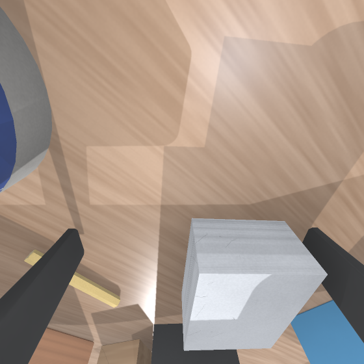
Euclidean distance point column 319, row 84 to the block near column 244, row 283 = 6.7 centimetres
Euclidean distance point column 309, row 301 to point column 324, row 301 = 1.1 centimetres
point column 102, row 337 compared to the block near column 244, row 283, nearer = the block near column 244, row 283
depth margin point column 309, row 301 over point column 84, row 190 = 4.9 centimetres
distance from point column 21, row 15 to point column 119, row 232 = 7.4 centimetres
